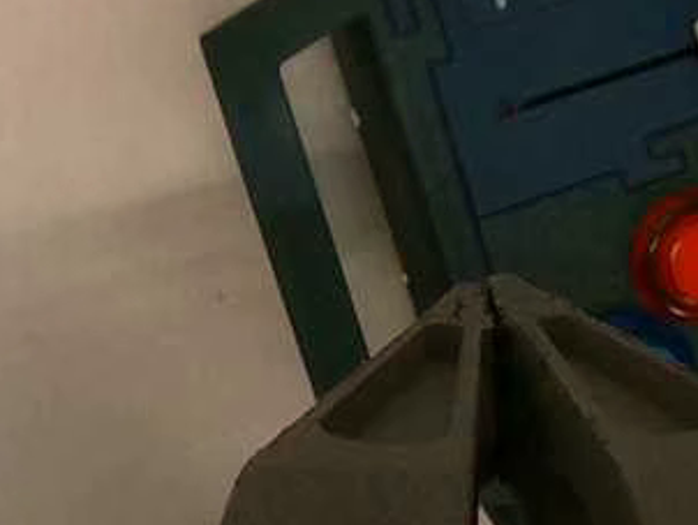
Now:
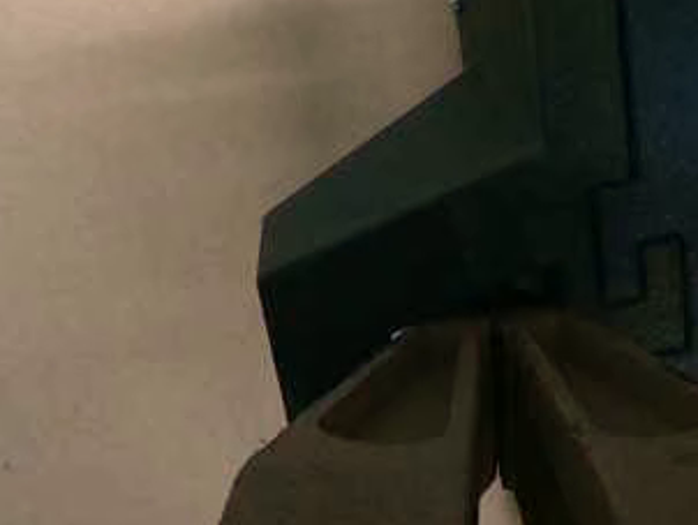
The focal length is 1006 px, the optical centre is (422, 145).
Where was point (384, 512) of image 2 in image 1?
on the gripper
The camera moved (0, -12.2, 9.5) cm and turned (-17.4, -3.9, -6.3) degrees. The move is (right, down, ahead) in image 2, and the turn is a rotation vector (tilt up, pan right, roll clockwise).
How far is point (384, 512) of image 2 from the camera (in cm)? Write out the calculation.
In image 1: it moves with the camera, so can't triangulate
Estimated depth ≈ 7.6 cm
